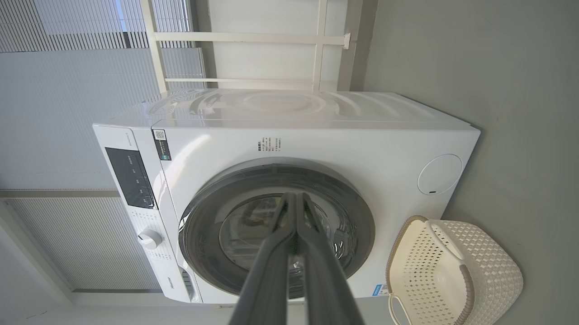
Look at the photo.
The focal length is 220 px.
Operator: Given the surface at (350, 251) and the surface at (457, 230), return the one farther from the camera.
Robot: The surface at (350, 251)
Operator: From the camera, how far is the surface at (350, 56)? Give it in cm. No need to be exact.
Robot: Around 99 centimetres
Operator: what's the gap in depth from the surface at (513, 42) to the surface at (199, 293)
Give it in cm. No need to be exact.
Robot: Around 27 centimetres
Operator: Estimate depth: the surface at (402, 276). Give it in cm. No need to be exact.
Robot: Around 59 centimetres
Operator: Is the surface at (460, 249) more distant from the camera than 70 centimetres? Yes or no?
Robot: No
